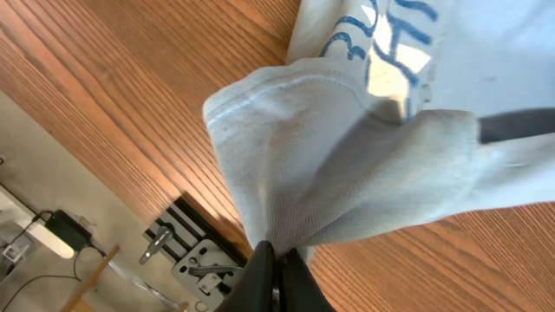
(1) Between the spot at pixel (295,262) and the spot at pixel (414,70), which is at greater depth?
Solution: the spot at pixel (414,70)
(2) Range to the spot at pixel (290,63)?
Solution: 27.7 cm
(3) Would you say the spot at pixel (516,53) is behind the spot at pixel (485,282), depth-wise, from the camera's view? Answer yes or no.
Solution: no
